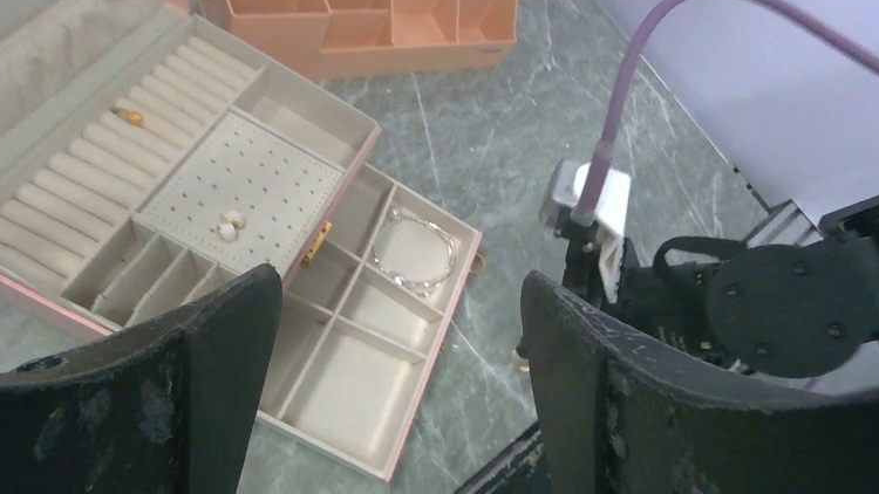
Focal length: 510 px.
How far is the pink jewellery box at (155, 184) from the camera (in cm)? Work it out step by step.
Real span ~ 34.4 cm
Edge pixels: (1, 41), (410, 420)
Span in the image = sqrt((410 - 1)**2 + (420 - 41)**2) = 558 px
Distance = focal length * real span / span in the image = 510 * 34.4 / 558 = 31.4 cm
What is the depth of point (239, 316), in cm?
11.4
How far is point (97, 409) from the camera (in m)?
0.064
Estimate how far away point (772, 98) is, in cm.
69.5
